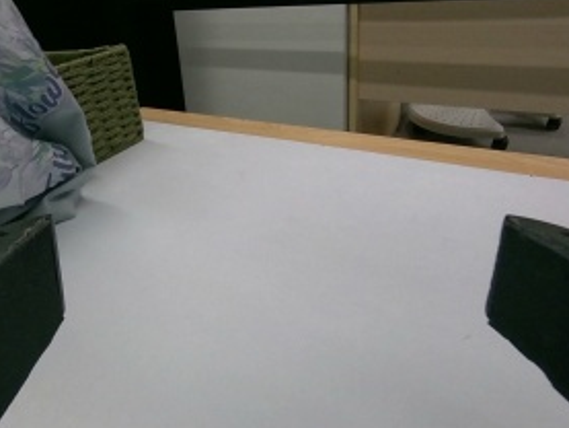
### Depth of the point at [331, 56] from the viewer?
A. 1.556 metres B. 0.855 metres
A. 1.556 metres

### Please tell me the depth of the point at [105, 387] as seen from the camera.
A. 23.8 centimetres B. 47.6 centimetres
A. 23.8 centimetres

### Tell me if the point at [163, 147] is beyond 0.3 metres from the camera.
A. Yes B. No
A. Yes

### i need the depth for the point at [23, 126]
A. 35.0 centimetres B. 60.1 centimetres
A. 35.0 centimetres

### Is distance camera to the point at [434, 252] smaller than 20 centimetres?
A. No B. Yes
A. No

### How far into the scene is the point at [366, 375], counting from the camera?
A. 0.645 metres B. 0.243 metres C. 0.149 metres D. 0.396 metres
B. 0.243 metres

